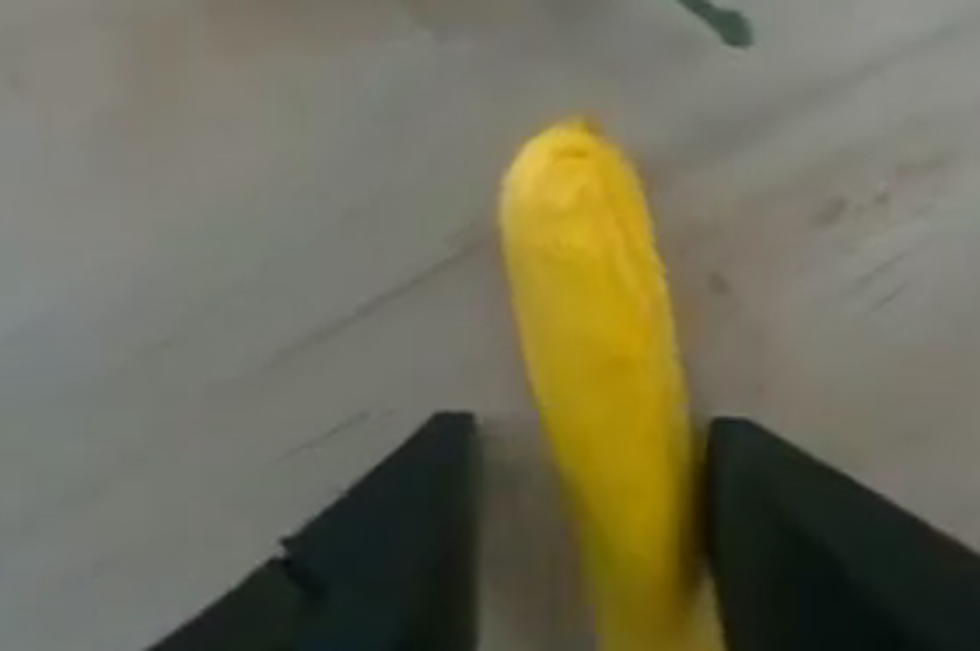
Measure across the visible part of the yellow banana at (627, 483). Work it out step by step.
Actual size ≈ 1.2 cm
Endpoints: (567, 497), (697, 469)
Size in the image = √((697 - 567)² + (497 - 469)²) = 133 px
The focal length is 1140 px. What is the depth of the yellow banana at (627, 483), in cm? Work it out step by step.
Distance from the camera = focal length · actual size / size in the image = 1140 · 1.2 / 133 = 10.3 cm
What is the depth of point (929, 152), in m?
0.108
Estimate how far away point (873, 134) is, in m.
0.107
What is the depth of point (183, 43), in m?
0.103
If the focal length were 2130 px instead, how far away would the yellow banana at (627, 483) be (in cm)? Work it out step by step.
Distance from the camera = focal length · actual size / size in the image = 2130 · 1.2 / 133 = 19.2 cm
